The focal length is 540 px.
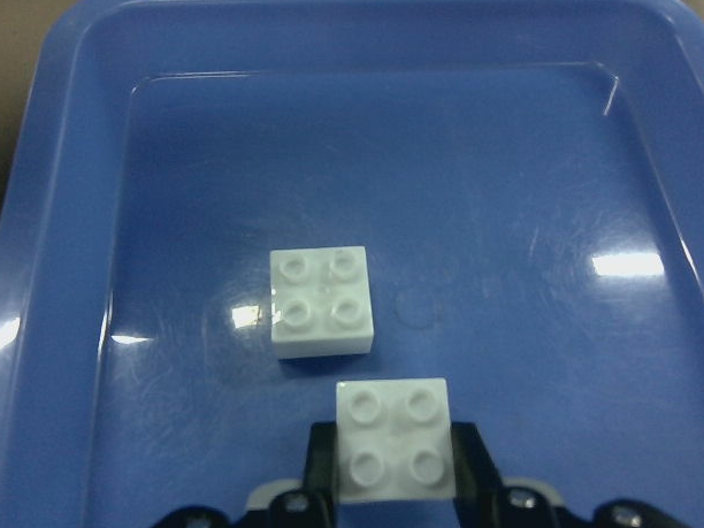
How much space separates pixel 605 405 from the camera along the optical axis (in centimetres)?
18.0

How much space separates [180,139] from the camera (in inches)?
8.72

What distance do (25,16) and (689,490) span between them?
0.332 metres

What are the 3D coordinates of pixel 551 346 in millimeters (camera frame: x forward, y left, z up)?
(189, -70, -29)

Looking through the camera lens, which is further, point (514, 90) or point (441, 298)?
point (514, 90)

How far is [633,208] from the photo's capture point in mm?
215

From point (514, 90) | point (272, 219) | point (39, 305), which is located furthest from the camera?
point (514, 90)

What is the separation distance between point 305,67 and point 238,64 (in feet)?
0.095

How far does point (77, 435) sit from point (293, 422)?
6.7 centimetres

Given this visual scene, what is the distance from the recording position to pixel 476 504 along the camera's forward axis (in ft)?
0.401

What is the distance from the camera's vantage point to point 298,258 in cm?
17.8

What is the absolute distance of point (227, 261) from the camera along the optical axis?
198mm

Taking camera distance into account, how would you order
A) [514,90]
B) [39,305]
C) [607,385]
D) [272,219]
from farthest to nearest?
[514,90], [272,219], [607,385], [39,305]

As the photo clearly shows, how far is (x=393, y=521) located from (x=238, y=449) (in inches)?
2.08

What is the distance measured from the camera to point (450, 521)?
163 mm

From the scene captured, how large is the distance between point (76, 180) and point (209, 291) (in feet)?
0.201

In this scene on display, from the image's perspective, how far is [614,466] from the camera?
0.172 meters

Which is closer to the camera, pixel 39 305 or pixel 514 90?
pixel 39 305

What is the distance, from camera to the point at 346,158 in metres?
0.220

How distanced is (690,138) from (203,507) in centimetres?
21.6

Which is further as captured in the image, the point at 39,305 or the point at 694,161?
the point at 694,161

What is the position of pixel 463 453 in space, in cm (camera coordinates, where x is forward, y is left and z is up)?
(13.9, -2.9, -4.9)

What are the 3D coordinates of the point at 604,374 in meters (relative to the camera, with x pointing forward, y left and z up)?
(0.185, -0.088, -0.038)
